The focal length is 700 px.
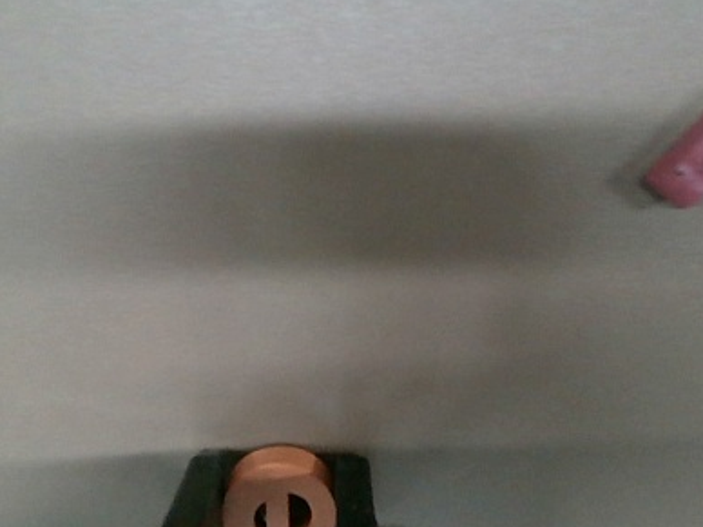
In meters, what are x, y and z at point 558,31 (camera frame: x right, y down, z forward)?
(0.039, -0.043, 0.131)

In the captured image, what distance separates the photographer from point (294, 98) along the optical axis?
5.31 inches

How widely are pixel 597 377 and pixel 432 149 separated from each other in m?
0.060

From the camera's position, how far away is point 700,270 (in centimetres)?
14.3

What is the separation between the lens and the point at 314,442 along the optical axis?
15.6 cm

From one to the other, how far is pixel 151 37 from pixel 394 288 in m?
0.069

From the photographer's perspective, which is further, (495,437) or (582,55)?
(495,437)

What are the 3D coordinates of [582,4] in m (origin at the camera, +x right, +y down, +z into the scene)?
(0.043, -0.048, 0.129)

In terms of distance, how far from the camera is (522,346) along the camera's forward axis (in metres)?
0.149

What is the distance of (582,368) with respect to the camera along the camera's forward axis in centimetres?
15.0

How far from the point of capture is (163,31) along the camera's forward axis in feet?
0.431

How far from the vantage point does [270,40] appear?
0.432 ft

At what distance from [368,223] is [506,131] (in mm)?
32

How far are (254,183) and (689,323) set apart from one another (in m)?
0.093

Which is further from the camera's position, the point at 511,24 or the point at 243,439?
the point at 243,439

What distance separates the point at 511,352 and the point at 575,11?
6.8 centimetres

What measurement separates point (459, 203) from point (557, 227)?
0.020 metres

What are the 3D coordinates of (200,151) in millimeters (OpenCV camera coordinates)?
(-30, -22, 138)

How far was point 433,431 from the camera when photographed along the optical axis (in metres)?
0.154

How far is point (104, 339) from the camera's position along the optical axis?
0.492 ft
